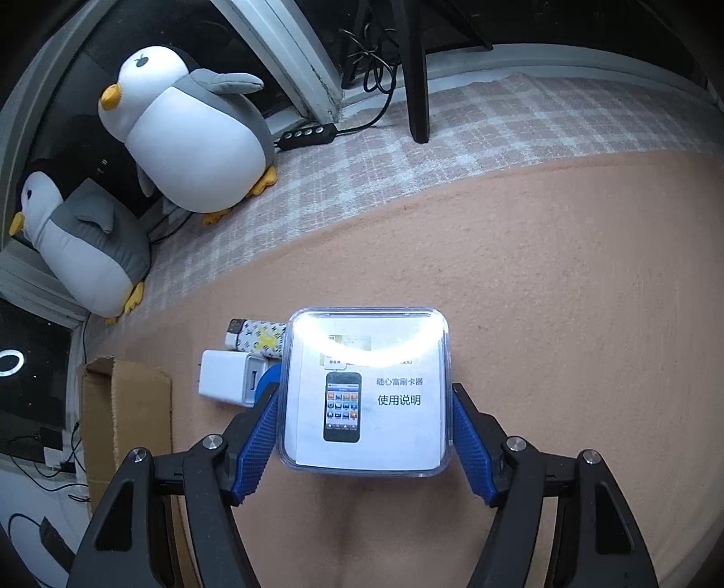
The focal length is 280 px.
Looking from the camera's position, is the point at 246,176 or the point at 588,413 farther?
the point at 246,176

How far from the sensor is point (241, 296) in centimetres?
21.0

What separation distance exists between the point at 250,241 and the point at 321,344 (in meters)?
0.167

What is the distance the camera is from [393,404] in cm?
9.9

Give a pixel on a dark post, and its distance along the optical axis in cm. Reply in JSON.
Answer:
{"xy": [416, 91], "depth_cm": 15.9}

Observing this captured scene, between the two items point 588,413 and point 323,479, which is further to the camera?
point 323,479

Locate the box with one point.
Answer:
(127, 407)

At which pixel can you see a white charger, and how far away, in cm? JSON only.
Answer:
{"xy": [226, 378], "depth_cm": 16.1}

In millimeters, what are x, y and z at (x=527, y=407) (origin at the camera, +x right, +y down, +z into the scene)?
(82, 47, 117)

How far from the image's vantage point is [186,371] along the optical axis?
0.212 m

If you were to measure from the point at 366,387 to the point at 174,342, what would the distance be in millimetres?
230

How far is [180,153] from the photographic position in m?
0.172

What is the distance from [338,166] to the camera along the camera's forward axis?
22.0cm

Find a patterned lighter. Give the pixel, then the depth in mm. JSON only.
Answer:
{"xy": [256, 337], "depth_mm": 177}

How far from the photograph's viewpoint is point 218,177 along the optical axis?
0.678ft

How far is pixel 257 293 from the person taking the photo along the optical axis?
0.670 ft

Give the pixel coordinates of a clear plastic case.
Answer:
[367,394]

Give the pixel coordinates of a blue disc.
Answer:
(267,380)

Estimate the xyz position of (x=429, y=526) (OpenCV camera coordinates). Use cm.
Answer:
(3.5, 11.3, 11.4)

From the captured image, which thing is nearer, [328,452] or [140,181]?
[328,452]

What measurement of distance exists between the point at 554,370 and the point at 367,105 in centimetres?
29.2

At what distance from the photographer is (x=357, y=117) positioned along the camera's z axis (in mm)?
234

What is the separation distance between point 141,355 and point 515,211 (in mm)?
396
